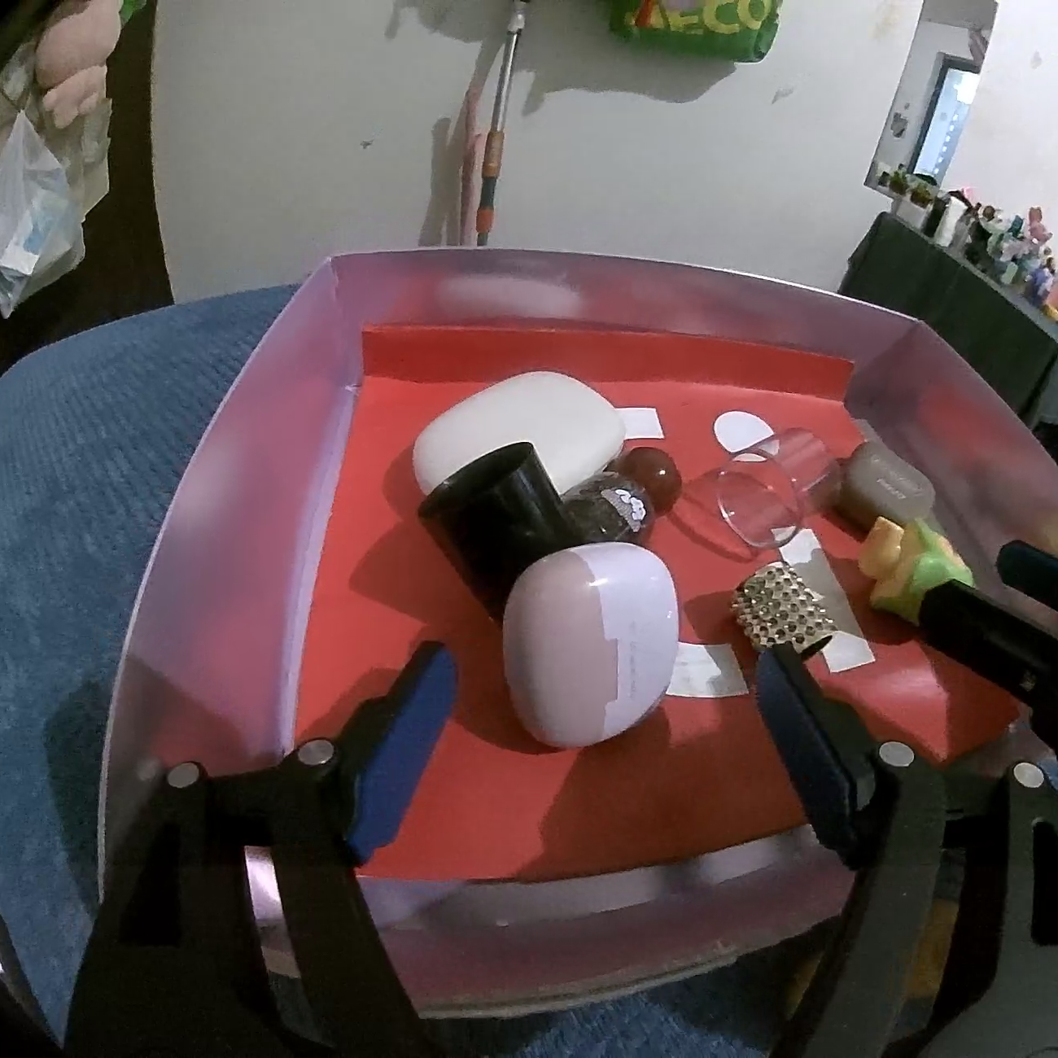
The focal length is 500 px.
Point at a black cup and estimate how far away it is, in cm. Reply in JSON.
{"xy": [496, 516], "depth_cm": 11.8}
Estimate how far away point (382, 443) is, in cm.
18.9
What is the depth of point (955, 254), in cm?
94.5
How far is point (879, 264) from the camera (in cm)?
111.2
